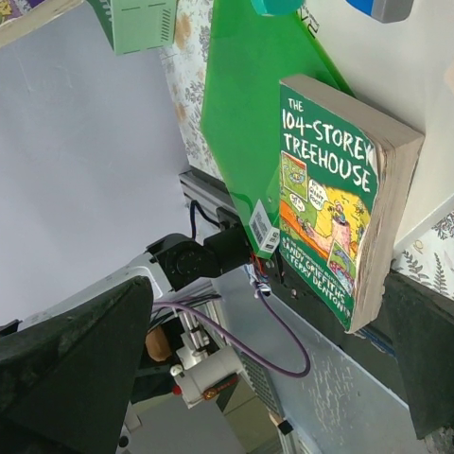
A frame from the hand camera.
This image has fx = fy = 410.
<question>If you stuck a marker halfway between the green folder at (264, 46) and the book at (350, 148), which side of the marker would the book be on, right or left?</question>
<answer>right</answer>
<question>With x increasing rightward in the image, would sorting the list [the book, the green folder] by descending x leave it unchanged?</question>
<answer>yes</answer>
